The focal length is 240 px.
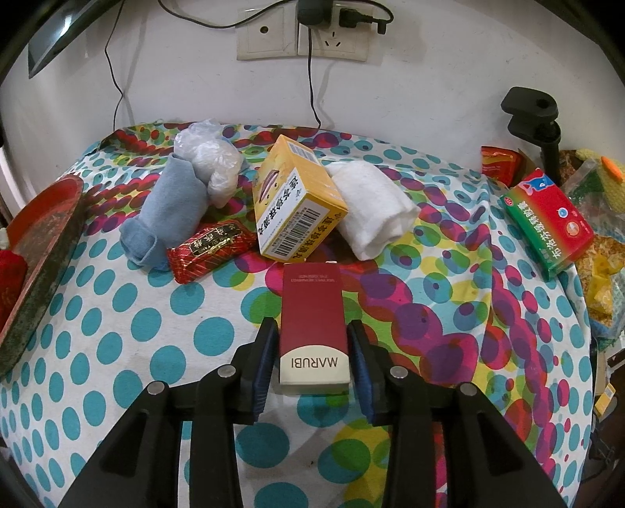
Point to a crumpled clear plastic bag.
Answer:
(211, 160)

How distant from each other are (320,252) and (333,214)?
0.041 metres

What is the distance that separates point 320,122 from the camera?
0.293 metres

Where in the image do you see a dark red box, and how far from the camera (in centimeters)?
[314,324], 10.2 centimeters

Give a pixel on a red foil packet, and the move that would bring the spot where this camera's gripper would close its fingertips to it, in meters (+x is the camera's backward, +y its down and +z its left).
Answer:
(211, 248), offset (-0.015, -0.047, 0.065)

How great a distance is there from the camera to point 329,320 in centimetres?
10.2

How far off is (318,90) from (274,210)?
0.230 meters

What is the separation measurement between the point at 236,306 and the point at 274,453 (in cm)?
8.7

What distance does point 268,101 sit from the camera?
276 mm

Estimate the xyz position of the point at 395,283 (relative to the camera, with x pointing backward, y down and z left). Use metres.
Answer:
(-0.152, 0.012, -0.055)

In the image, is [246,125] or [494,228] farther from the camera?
[246,125]

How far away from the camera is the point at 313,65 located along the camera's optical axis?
0.746ft

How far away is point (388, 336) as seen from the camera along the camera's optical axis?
128 millimetres

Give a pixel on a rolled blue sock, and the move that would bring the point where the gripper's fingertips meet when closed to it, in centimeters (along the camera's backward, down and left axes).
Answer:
[168, 211], offset (-1.1, -7.3, 9.9)

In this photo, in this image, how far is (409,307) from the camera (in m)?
0.140

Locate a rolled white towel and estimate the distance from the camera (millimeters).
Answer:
(371,206), 138 millimeters

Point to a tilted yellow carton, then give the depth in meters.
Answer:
(295, 203), 0.122 meters

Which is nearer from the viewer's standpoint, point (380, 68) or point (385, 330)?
point (385, 330)

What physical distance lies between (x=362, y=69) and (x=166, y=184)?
263 mm

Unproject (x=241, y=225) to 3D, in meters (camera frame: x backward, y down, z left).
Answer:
(-0.164, -0.028, 0.050)

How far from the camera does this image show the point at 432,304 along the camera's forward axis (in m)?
0.141

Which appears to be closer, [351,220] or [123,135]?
[351,220]

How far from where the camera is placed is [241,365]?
84mm
